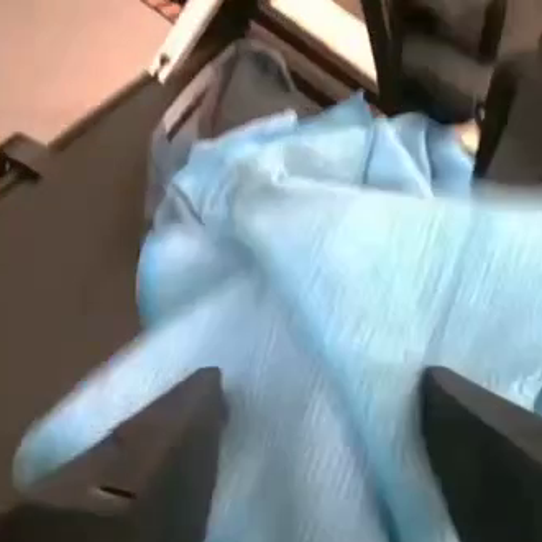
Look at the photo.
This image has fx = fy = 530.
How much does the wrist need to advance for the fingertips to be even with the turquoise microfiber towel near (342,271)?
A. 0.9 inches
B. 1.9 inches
A. 0.9 inches
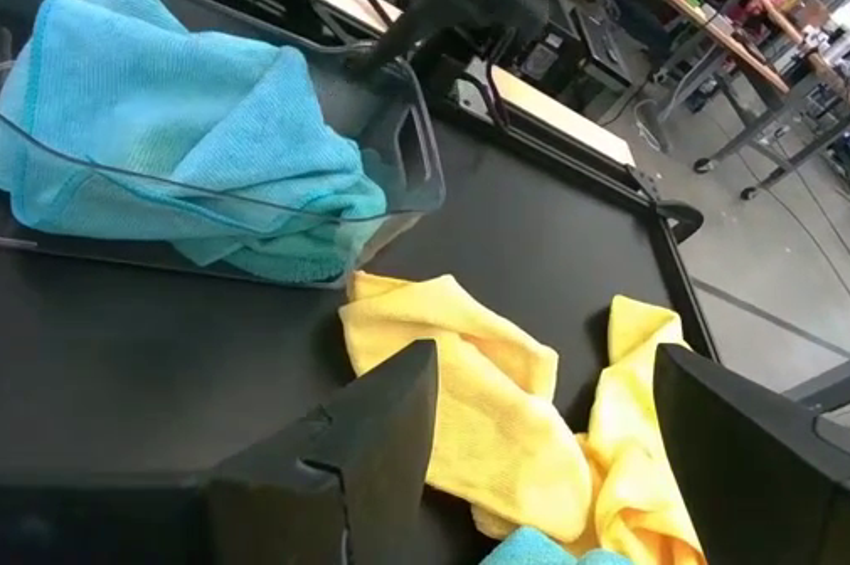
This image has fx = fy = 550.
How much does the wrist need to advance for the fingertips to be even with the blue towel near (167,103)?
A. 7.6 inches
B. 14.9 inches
A. 7.6 inches
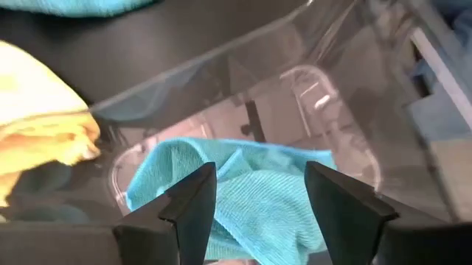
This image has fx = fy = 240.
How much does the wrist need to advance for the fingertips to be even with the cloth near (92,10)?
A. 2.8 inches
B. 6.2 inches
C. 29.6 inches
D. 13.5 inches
B. 6.2 inches
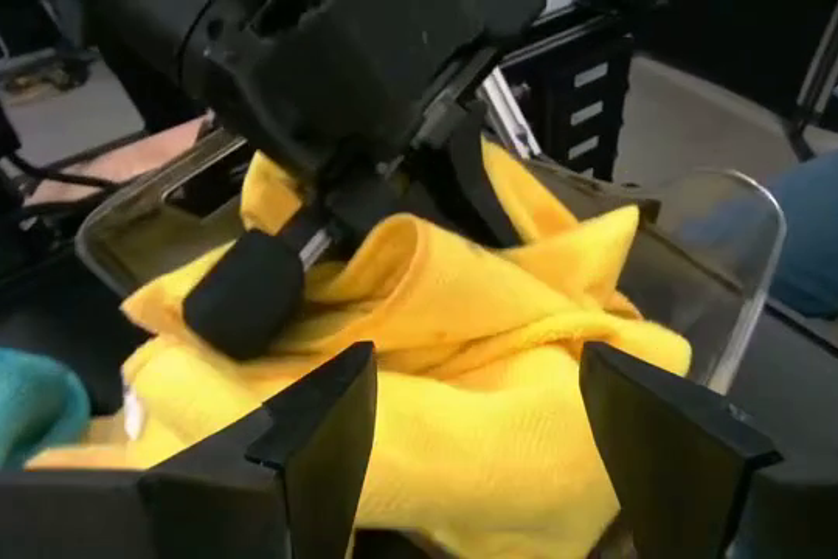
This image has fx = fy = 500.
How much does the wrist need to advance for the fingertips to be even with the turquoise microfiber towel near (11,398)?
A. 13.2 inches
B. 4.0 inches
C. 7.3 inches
B. 4.0 inches
